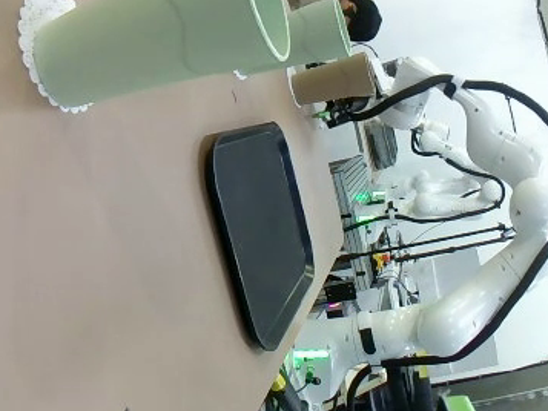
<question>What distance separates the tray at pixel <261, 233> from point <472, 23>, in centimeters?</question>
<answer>309.5 cm</answer>
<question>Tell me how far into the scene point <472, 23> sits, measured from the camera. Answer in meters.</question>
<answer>3.302 m</answer>
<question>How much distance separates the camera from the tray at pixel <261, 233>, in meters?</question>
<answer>0.759 m</answer>
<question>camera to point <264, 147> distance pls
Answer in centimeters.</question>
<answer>86.1 cm</answer>
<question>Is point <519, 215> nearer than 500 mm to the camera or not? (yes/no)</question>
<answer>no</answer>
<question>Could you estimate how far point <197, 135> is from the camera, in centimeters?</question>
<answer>61.2 cm</answer>
